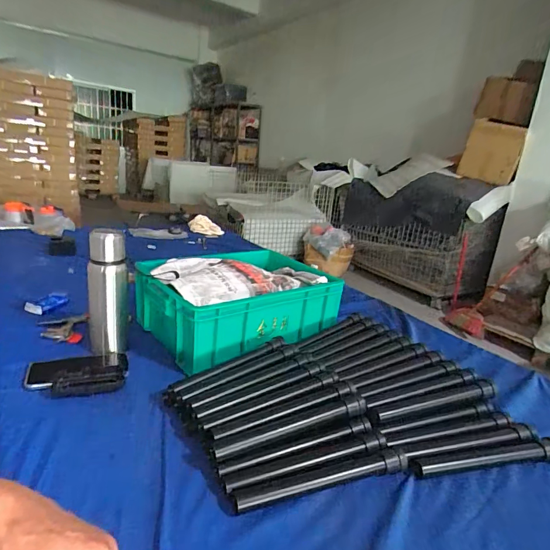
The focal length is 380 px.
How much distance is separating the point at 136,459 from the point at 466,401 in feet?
1.780

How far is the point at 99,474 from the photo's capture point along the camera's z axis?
0.501 meters

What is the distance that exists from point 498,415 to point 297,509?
0.390m

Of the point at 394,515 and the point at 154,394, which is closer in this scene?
the point at 394,515

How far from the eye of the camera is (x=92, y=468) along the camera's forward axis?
50.7cm

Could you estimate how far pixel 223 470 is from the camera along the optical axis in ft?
1.604

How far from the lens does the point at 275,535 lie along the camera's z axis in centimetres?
43.0

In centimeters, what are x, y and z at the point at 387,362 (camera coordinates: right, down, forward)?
(21.8, 17.0, 73.7)

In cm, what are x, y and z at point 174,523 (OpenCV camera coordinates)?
(-11.8, 29.0, 44.3)

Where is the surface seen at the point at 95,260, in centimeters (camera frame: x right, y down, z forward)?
(-32.7, -2.6, 69.3)

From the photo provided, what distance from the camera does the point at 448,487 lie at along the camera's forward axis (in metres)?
0.515

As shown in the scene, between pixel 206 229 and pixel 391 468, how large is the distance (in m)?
1.450

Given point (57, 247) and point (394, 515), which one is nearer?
point (394, 515)

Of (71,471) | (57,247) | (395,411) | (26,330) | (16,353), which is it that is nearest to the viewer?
(71,471)

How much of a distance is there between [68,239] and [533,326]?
2595mm

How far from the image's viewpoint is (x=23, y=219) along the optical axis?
5.314 ft

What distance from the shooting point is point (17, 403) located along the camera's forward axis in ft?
1.925

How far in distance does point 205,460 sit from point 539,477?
1.560ft

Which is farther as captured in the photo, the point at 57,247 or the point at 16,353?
the point at 57,247

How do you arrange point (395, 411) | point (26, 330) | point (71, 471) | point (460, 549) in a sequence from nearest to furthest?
1. point (460, 549)
2. point (71, 471)
3. point (395, 411)
4. point (26, 330)

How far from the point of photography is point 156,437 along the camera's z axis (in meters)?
0.556

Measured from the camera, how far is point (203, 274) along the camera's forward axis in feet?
2.644

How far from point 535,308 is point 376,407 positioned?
93.66 inches
